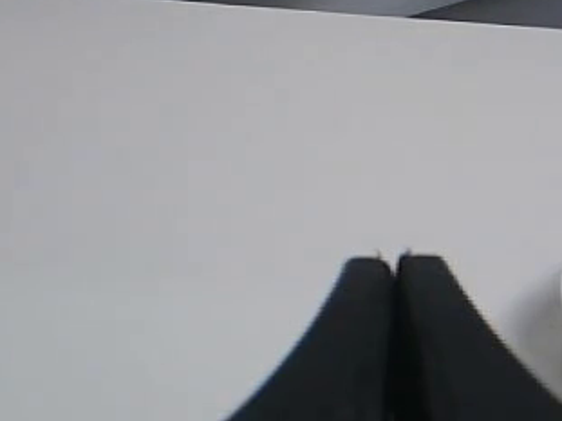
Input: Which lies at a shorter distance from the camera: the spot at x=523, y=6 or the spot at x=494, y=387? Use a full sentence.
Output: In this photo, of the spot at x=523, y=6 and the spot at x=494, y=387, the one closer to the camera is the spot at x=494, y=387.
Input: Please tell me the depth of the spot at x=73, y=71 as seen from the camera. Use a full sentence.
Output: The image puts the spot at x=73, y=71 at a depth of 60.9 cm.
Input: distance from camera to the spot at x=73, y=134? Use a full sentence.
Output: The distance from the camera to the spot at x=73, y=134 is 54.4 cm.
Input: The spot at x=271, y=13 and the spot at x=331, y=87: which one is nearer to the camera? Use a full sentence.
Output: Of the spot at x=331, y=87 and the spot at x=271, y=13, the one nearer the lens is the spot at x=331, y=87.
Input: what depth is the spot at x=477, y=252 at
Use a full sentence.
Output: The distance between the lens and the spot at x=477, y=252 is 43.7 cm.
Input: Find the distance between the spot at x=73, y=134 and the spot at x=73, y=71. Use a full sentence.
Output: The 3D distance between the spot at x=73, y=134 and the spot at x=73, y=71 comes to 8.3 cm.
